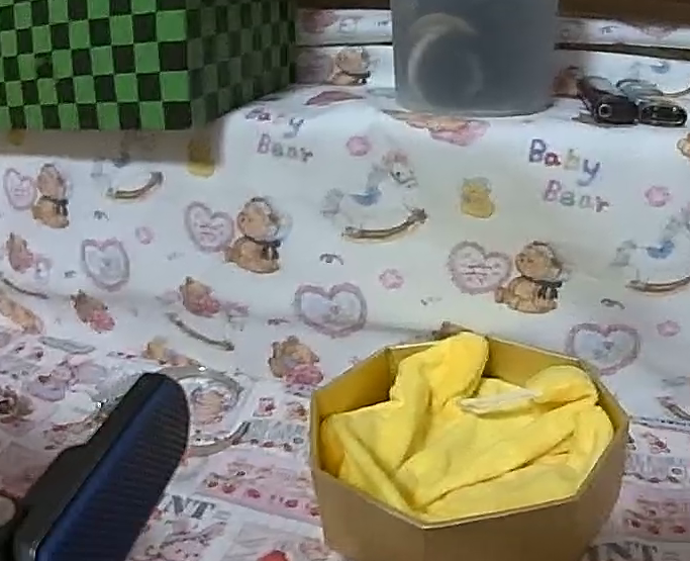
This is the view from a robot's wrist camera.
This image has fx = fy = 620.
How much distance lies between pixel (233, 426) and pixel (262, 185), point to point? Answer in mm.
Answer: 117
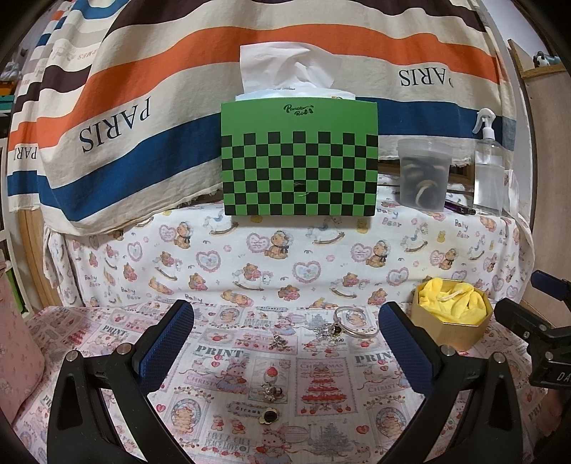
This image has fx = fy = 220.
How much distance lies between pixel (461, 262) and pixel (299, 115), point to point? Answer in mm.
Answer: 321
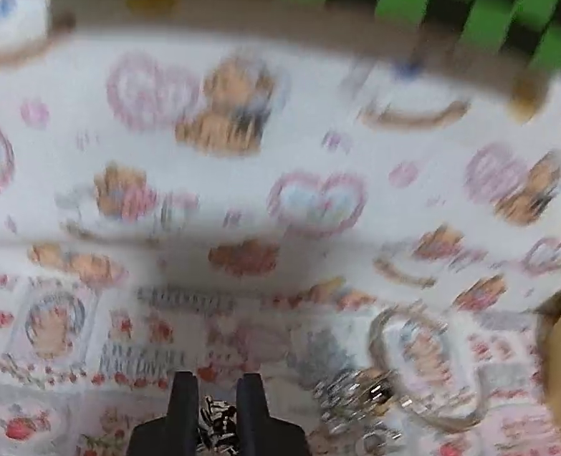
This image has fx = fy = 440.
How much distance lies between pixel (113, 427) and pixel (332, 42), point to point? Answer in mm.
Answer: 150
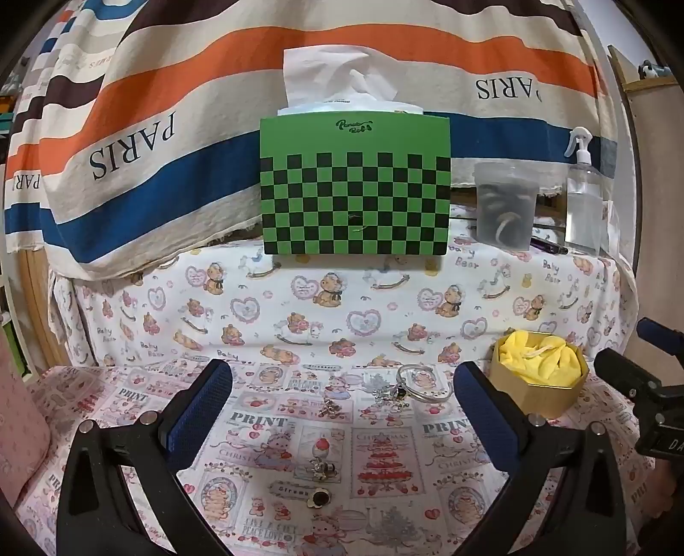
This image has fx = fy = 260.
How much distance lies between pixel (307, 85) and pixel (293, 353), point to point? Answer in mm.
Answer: 320
